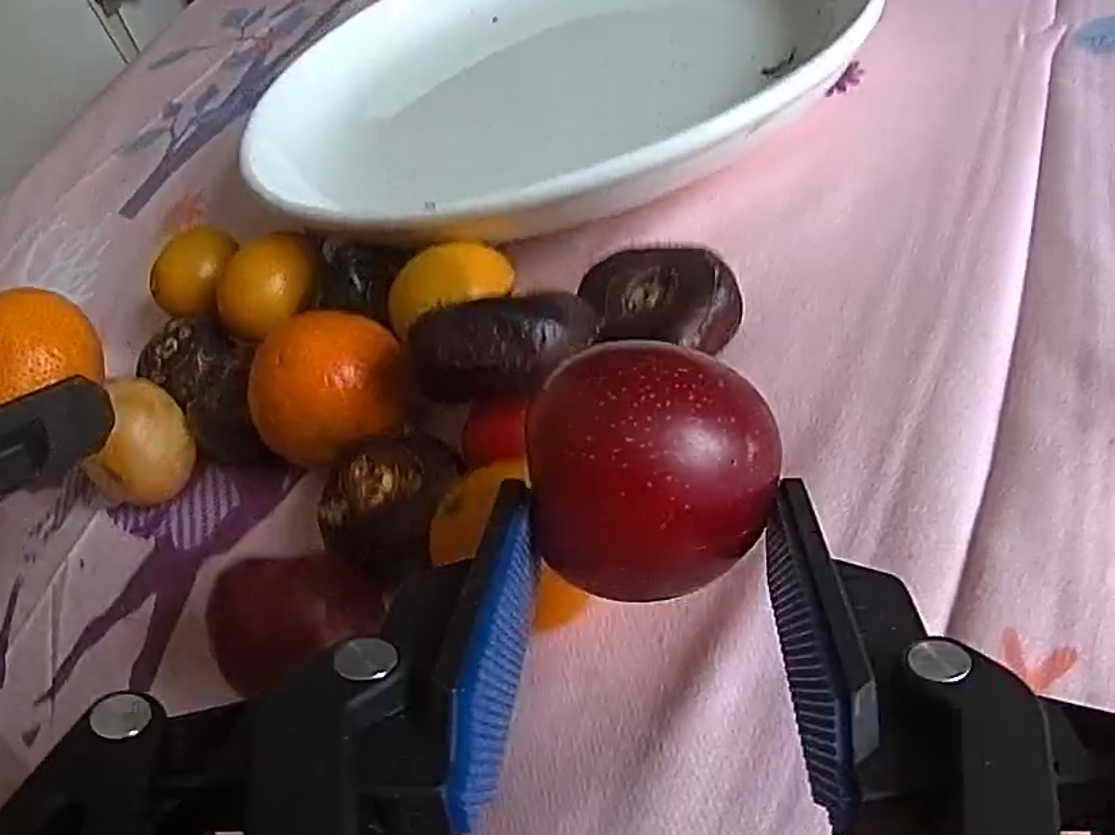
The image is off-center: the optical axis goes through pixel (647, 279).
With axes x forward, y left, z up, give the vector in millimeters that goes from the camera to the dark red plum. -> (107, 0, -23)
